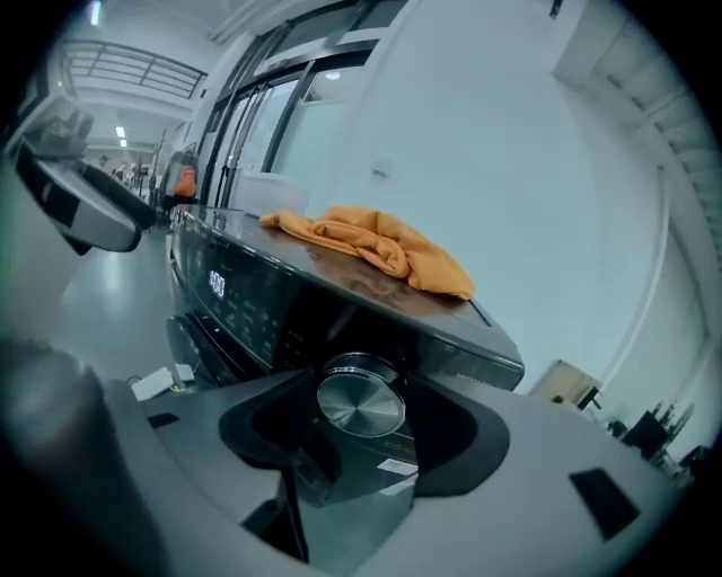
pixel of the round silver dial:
359,407
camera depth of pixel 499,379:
8.8 centimeters
